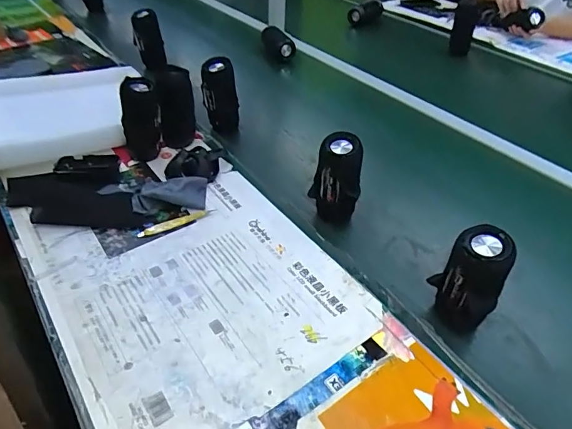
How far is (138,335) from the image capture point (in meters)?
0.53

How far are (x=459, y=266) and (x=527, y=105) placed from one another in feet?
3.59

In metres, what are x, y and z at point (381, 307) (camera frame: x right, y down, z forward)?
(0.130, 0.127, 0.567)

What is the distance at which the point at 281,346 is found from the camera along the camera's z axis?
521mm

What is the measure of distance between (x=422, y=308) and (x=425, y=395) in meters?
0.15

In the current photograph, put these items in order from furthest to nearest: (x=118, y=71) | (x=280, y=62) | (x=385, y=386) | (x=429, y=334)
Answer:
(x=280, y=62)
(x=118, y=71)
(x=429, y=334)
(x=385, y=386)

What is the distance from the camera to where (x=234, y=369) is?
1.626 feet

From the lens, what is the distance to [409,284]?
0.61 m

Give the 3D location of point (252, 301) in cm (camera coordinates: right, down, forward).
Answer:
(-4.6, 11.9, 57.2)

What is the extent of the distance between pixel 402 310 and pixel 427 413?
13.3 centimetres

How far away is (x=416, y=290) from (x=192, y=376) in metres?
0.33

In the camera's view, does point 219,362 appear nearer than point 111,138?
Yes

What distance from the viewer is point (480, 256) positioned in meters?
0.48

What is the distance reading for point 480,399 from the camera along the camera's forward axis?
47.7 cm

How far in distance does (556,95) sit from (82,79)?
1383 mm

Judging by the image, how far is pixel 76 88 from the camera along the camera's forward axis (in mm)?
1022

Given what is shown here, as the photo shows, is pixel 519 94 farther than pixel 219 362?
Yes

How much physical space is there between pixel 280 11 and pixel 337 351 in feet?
3.78

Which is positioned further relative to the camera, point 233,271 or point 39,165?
point 39,165

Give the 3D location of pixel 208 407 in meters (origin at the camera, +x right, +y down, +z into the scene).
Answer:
(-0.086, 0.214, 0.460)

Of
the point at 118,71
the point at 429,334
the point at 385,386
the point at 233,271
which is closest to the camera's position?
the point at 385,386

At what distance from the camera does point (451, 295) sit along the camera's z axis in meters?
0.53

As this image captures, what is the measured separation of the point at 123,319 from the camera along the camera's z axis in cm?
54.6
